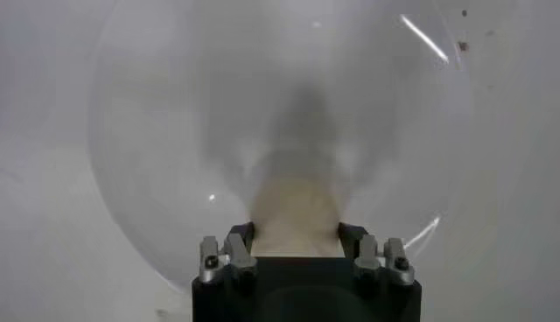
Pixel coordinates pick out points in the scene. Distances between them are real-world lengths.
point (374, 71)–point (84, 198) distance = 27.4 cm
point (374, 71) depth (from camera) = 24.8 cm
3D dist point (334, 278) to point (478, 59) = 25.0 cm
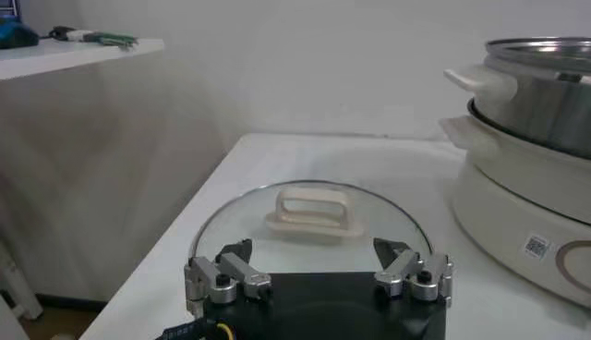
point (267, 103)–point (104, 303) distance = 97.9 cm
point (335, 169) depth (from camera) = 54.4 cm
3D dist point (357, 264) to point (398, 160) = 29.2 cm
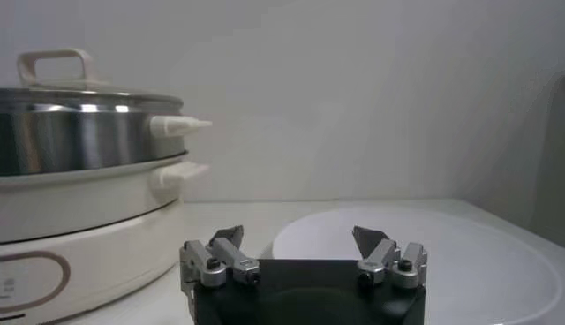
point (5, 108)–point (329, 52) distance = 51.9 cm
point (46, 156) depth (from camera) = 25.3 cm
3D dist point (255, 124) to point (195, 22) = 23.8 cm
